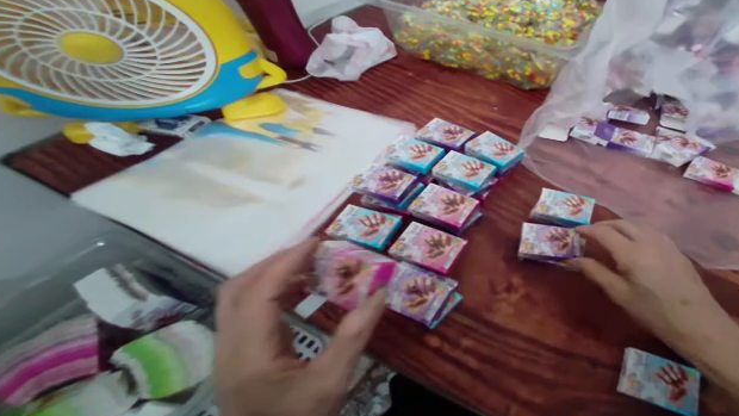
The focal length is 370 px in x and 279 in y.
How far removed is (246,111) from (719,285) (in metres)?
0.629

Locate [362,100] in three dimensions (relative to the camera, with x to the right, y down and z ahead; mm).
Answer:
(-12, -208, 563)

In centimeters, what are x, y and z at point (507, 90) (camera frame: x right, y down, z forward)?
(20.2, -23.5, 52.0)

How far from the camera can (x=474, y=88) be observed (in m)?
0.537

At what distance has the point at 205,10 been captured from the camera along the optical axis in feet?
1.396

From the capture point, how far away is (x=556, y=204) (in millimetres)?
365

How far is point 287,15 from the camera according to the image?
0.535 meters

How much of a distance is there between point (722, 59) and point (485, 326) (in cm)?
57.8

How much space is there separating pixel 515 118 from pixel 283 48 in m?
0.360

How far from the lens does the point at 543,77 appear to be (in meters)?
0.467

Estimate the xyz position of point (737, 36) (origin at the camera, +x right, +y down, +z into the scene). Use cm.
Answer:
(52.0, -31.9, 35.4)

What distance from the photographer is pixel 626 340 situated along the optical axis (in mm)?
319

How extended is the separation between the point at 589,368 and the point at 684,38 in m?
0.601

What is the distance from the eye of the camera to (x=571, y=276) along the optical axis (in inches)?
14.20

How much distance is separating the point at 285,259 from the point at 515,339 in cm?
22.8

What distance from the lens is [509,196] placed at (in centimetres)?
42.3

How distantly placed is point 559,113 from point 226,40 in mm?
386

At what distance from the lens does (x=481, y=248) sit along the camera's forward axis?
1.308 ft
